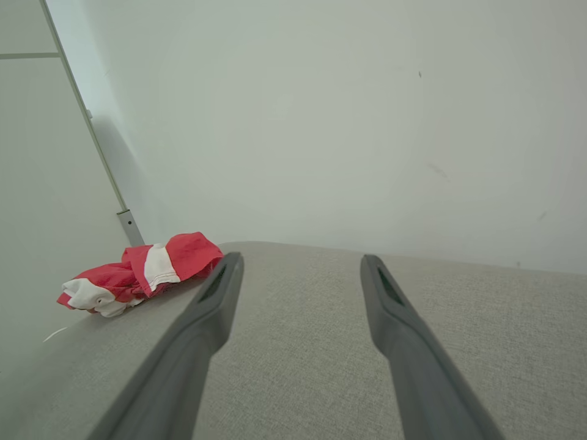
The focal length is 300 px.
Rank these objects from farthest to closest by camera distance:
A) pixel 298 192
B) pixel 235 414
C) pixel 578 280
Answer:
pixel 298 192, pixel 578 280, pixel 235 414

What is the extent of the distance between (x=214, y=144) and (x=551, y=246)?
779 mm

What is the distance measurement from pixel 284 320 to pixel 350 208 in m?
0.388

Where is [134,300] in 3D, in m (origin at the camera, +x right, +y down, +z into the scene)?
(-0.226, 0.115, 0.432)

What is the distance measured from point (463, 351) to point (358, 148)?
17.17 inches

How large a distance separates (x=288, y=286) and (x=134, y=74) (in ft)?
2.930

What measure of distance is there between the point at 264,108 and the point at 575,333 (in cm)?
64.8

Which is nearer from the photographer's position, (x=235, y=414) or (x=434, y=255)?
(x=235, y=414)

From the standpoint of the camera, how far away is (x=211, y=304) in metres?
0.085

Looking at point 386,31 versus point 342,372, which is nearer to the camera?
point 342,372

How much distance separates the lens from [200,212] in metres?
1.008

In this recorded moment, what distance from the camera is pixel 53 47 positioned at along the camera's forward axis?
32.96 inches

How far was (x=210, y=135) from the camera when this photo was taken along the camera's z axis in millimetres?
830

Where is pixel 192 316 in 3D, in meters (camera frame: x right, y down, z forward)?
(-0.027, 0.026, 0.081)

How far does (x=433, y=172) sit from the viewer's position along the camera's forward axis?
528mm

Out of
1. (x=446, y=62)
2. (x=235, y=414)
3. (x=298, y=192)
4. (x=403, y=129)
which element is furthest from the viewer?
(x=298, y=192)

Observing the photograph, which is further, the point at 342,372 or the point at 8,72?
the point at 8,72

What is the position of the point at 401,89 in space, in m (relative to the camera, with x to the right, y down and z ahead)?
(0.184, -0.223, 0.505)

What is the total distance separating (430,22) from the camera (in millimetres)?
445

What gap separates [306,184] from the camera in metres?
0.706

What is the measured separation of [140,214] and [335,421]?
1259mm

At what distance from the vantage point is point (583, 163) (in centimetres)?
40.1

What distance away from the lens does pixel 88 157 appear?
993 millimetres
